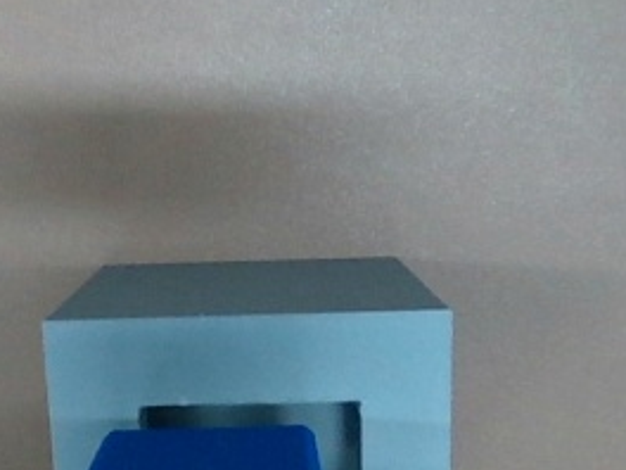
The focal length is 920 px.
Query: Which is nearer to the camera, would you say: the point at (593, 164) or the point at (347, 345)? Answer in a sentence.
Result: Weighing the point at (593, 164) against the point at (347, 345) for camera distance, the nearer is the point at (347, 345).
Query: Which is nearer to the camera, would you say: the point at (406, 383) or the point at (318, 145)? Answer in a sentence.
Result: Weighing the point at (406, 383) against the point at (318, 145) for camera distance, the nearer is the point at (406, 383).
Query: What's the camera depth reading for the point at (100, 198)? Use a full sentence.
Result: The distance from the camera to the point at (100, 198) comes out to 27.3 cm.
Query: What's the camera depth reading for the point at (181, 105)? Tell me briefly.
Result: The point at (181, 105) is at a depth of 27.2 cm.
